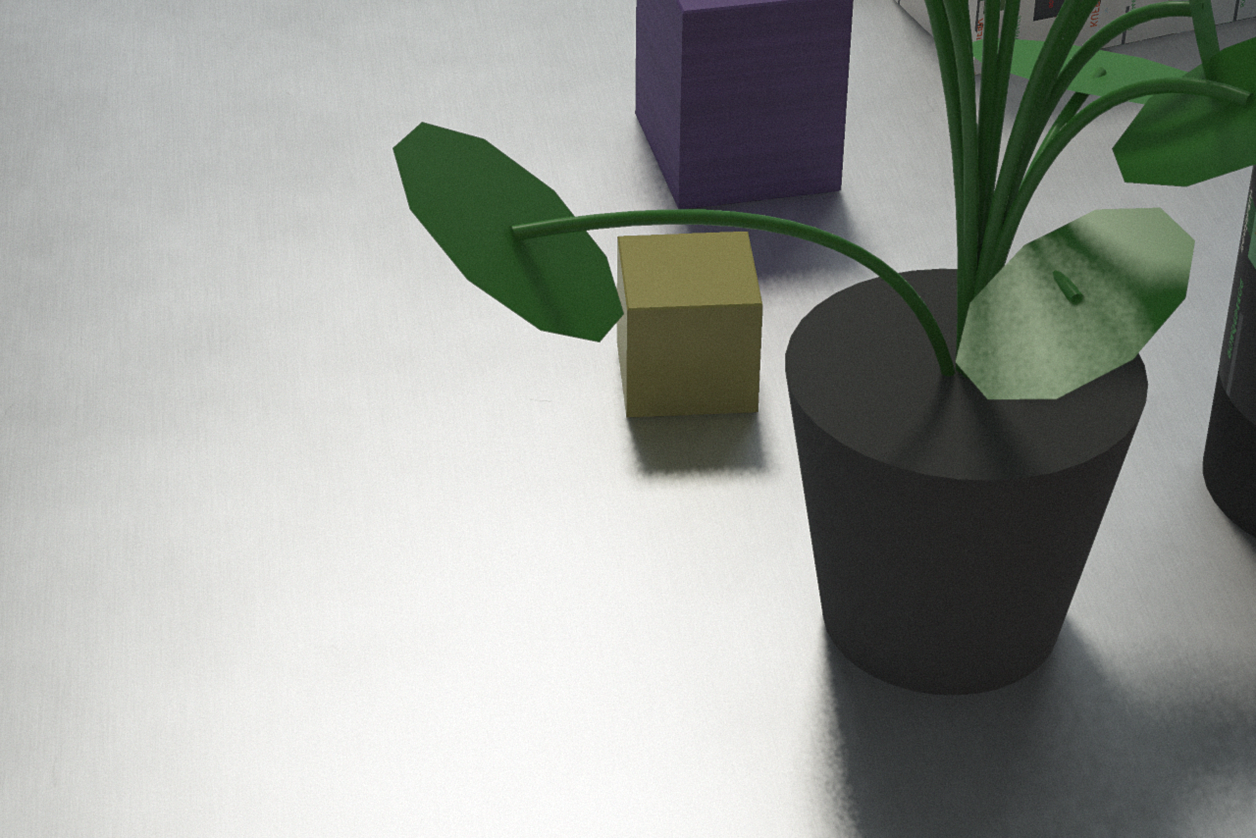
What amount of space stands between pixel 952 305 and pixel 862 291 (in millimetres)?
27

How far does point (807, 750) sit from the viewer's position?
76.4 cm

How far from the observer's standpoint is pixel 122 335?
0.93 m

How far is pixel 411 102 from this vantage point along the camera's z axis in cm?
105.8

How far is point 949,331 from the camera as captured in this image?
0.77 metres

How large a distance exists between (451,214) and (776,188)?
1.158 feet

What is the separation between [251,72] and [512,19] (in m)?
0.11

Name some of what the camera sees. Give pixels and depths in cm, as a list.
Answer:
- cube [689,324]: 86.9 cm

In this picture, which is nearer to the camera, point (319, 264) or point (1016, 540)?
point (1016, 540)

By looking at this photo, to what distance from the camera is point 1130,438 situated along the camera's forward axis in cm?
74.1

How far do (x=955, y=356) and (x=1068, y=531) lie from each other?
6.0cm

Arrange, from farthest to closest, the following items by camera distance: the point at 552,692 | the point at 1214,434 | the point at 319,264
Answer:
1. the point at 319,264
2. the point at 1214,434
3. the point at 552,692

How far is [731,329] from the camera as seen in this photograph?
34.32 inches

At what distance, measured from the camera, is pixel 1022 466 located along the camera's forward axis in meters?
0.72

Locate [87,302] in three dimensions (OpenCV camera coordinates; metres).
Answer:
(-0.192, -0.041, 0.943)

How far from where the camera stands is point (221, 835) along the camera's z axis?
73.6cm

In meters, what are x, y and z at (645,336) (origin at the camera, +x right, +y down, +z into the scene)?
(0.006, -0.027, 0.871)

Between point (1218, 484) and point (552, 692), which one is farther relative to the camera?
point (1218, 484)
